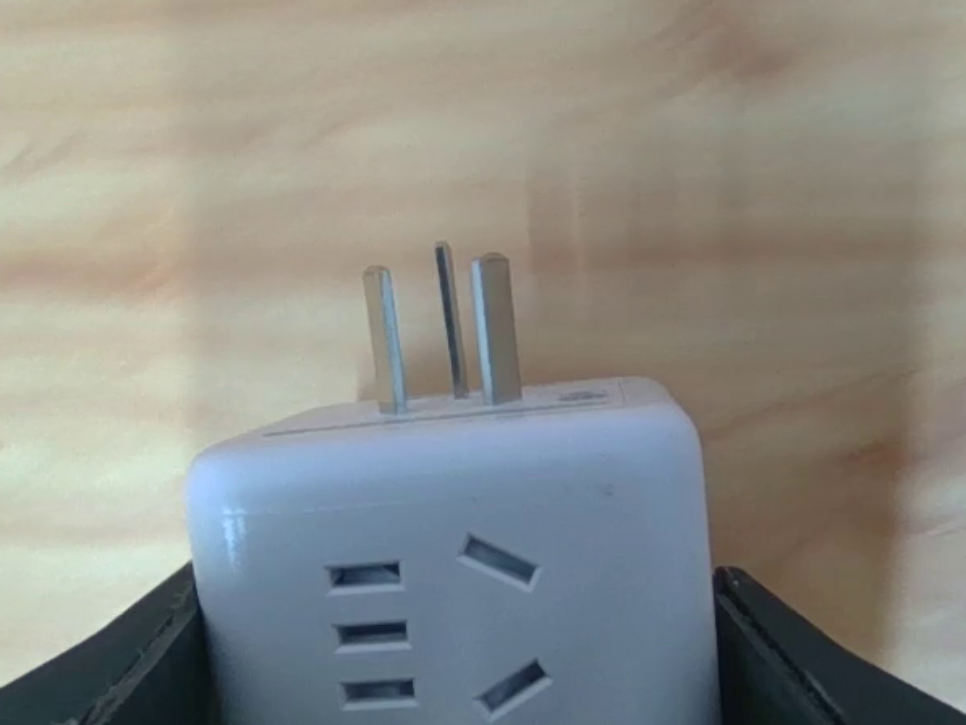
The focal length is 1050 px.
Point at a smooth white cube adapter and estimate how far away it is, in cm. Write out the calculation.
Position in the image: (458, 683)
Endpoints: (204, 619), (710, 584)
Size in the image = sqrt((710 - 204)^2 + (619 - 584)^2) = 507 px
Physical size ≈ 5.2 cm
Distance = focal length * physical size / size in the image = 1050 * 5.2 / 507 = 10.8 cm
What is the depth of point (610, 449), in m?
0.10
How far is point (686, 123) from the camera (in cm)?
14.9
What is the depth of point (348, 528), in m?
0.10
